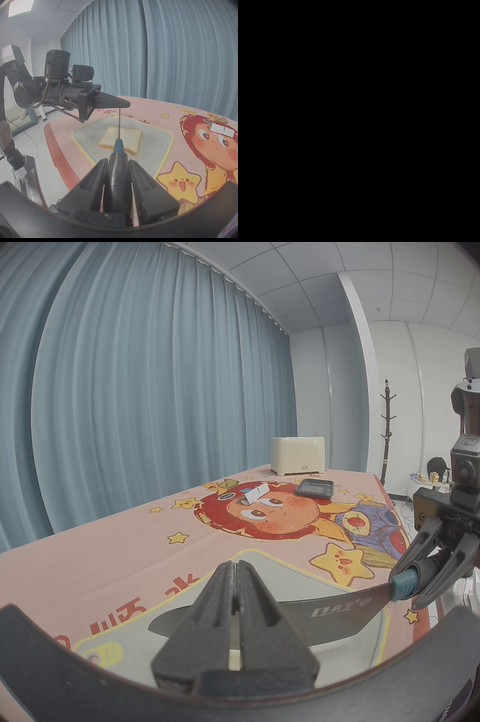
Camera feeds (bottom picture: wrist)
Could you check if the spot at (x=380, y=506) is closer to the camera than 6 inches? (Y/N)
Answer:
N
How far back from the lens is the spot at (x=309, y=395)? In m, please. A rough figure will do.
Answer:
It's 2.51 metres away.
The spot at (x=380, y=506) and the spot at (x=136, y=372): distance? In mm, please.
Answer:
I'd say 1243 millimetres.
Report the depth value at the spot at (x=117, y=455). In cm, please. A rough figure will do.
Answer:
Roughly 72 centimetres from the viewpoint.
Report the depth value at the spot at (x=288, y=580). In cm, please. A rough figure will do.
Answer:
17 centimetres.
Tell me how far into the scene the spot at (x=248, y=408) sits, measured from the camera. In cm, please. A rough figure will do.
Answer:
158 centimetres from the camera.
